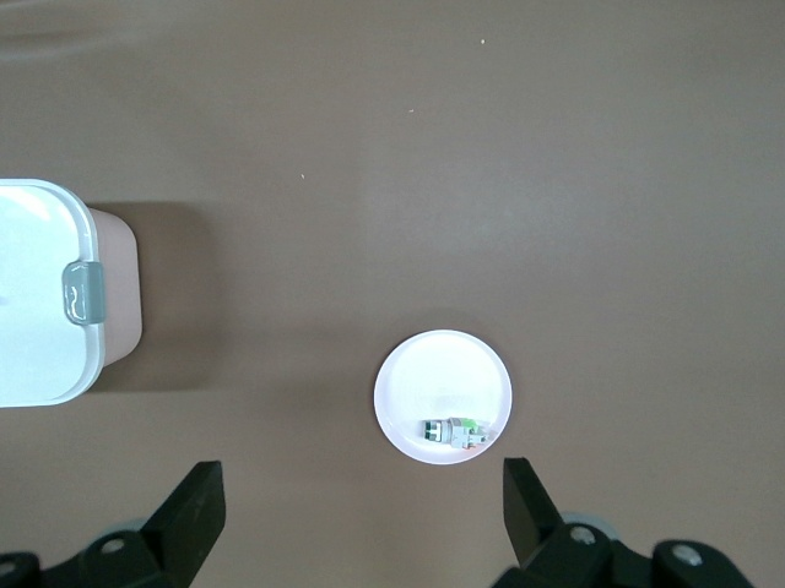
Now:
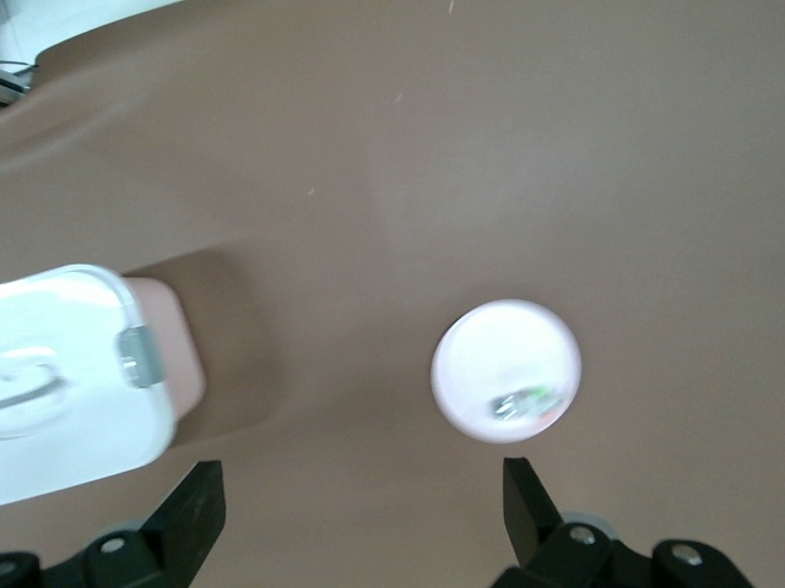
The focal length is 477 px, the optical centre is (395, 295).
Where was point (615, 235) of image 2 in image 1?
[575, 296]
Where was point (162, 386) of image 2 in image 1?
[98, 328]
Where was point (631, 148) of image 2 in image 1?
[609, 220]
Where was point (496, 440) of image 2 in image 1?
[419, 459]
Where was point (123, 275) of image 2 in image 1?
[86, 204]
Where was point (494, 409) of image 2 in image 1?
[424, 430]
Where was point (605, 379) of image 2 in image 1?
[532, 426]
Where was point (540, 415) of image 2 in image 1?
[465, 446]
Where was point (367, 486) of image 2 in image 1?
[280, 477]
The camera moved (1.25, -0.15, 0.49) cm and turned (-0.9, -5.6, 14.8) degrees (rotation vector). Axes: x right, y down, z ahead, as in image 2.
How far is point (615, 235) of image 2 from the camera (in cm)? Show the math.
Same point in image 1: (575, 296)
Lens distortion: small
Without the rotation = (575, 296) rotated by (0.9, 5.6, -14.8) degrees = (623, 234)
Parallax in x = 623 − 615 = 8 px, too small to triangulate
Depth ≈ 60.3 cm
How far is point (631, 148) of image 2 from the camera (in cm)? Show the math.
Same point in image 1: (609, 220)
Lens distortion: small
Without the rotation = (609, 220) rotated by (0.9, 5.6, -14.8) degrees = (639, 147)
Parallax in x = 639 − 631 = 8 px, too small to triangulate
Depth ≈ 59.0 cm
